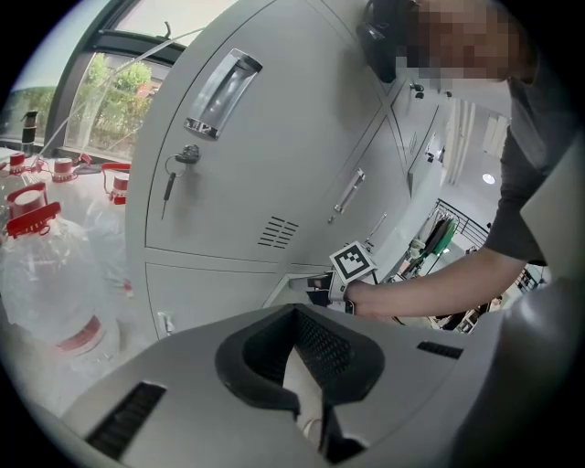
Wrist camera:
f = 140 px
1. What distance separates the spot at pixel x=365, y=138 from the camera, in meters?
0.228
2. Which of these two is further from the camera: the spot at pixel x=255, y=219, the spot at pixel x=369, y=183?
spot at pixel x=369, y=183
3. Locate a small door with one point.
x=285, y=289
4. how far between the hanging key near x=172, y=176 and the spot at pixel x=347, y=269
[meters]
0.288
